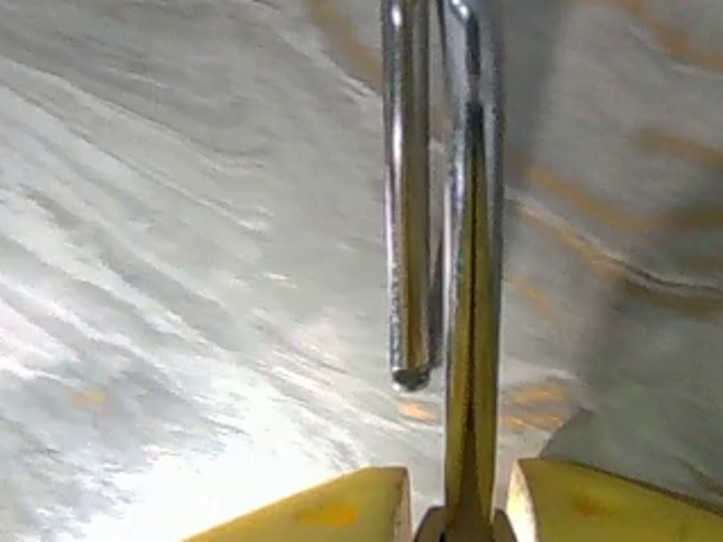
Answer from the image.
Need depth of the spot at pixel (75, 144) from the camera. Approximately 12.5 cm.
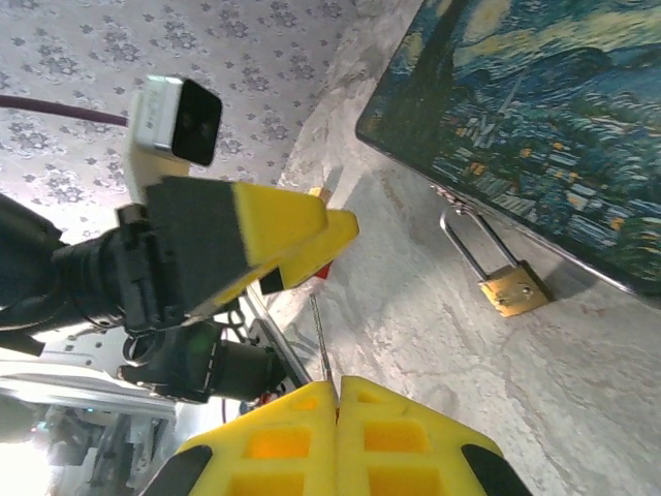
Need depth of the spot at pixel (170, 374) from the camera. Approximately 37.8 cm.
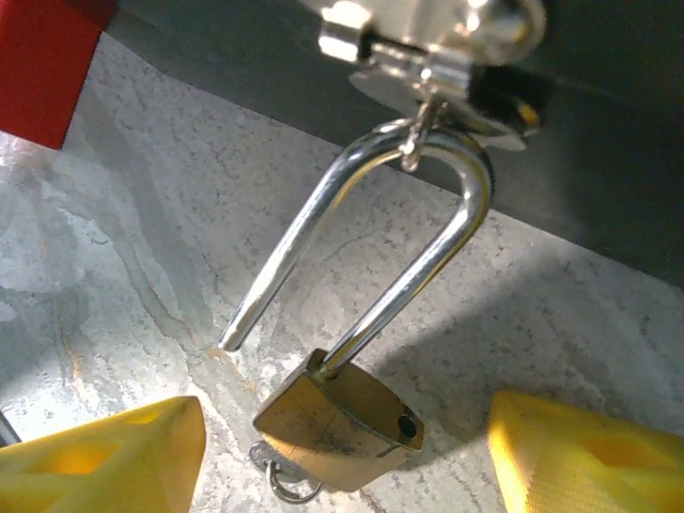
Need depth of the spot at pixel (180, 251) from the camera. Approximately 13.0 cm.
